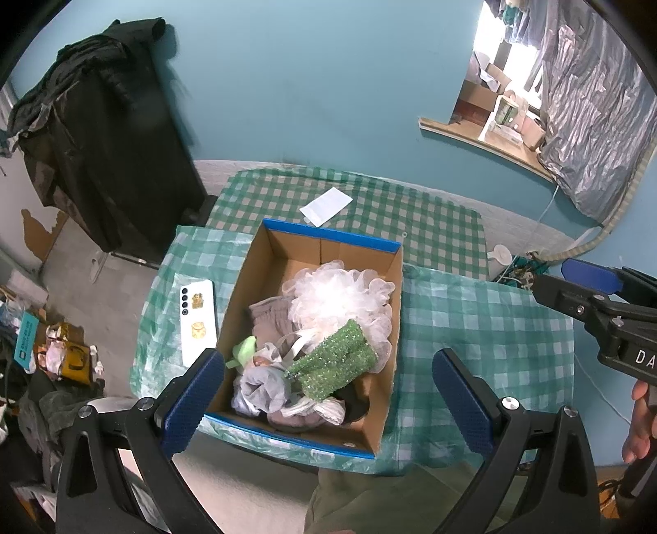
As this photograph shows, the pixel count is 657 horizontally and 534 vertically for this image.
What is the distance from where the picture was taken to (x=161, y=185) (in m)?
0.876

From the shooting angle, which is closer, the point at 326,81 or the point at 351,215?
the point at 326,81

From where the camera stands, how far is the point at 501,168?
2.485ft

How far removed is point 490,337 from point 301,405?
1.264ft

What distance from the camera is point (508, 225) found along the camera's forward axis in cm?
100.6

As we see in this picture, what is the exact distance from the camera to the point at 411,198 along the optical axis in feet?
3.284

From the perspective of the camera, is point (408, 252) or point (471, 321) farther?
point (408, 252)

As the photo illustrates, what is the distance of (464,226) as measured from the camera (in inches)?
37.48

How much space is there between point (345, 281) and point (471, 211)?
0.945 m

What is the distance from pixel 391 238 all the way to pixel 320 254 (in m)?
0.554

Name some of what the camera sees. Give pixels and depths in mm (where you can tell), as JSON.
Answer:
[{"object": "white paper", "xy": [327, 206], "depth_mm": 982}, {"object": "white mesh puff", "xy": [337, 296]}, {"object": "black coat rack", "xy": [103, 144]}, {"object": "green checked tablecloth", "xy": [485, 329], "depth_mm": 428}, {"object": "green sparkly cloth", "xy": [337, 364], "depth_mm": 289}, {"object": "white phone", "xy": [198, 318], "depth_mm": 419}]

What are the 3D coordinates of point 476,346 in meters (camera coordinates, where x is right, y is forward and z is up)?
(0.290, 0.413, -0.134)

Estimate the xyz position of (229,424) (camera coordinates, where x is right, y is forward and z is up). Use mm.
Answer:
(-118, 250, -179)

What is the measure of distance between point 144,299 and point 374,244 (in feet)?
4.537

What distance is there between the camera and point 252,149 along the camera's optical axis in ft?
3.190

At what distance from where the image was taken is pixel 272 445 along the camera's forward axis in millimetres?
330

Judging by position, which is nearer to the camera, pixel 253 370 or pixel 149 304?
pixel 253 370

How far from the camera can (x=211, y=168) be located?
1.096m
